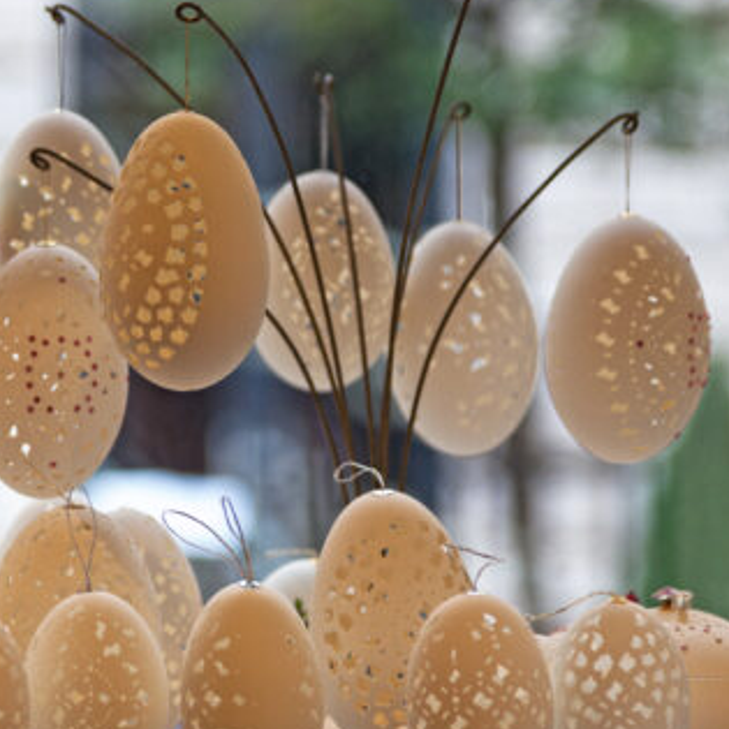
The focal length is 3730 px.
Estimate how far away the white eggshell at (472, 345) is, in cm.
129.8
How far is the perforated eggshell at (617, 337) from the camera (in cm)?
123.4
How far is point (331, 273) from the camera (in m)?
1.309
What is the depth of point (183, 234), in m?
1.153
